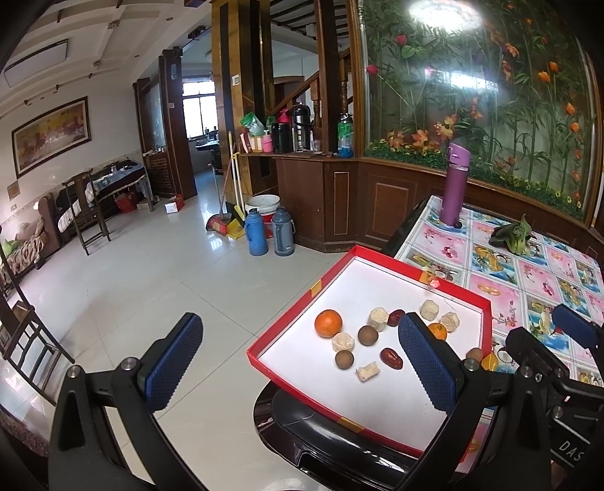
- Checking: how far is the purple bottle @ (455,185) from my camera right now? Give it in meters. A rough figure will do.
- approximately 0.49 meters
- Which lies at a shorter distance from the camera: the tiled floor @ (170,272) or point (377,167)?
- point (377,167)
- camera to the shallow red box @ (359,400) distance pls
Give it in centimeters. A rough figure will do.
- approximately 20 centimeters
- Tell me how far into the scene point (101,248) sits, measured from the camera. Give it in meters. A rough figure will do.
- approximately 2.07 meters
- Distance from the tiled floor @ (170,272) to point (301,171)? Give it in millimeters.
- approximately 1290 millimeters
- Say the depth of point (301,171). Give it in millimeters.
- approximately 1566 millimeters
